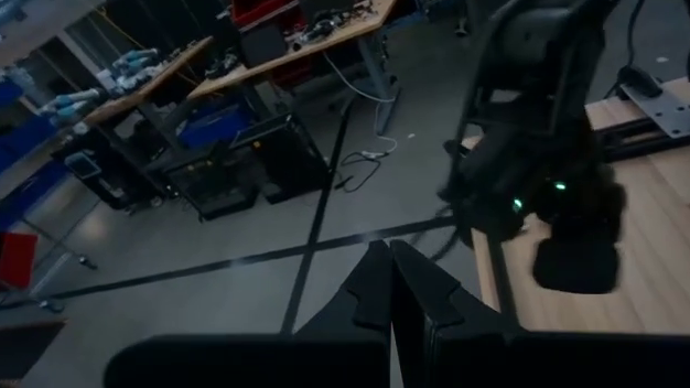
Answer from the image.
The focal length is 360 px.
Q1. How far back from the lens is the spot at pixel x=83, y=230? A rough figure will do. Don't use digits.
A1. three hundred ninety-two centimetres

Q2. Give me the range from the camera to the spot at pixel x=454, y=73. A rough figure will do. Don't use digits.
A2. two hundred ninety centimetres

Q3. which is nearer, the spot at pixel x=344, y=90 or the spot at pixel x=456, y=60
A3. the spot at pixel x=456, y=60

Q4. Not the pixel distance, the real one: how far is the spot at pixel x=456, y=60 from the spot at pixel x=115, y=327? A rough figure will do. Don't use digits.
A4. three hundred twenty-nine centimetres

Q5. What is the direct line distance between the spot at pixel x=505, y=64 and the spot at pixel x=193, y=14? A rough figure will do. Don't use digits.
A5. four hundred thirty-two centimetres

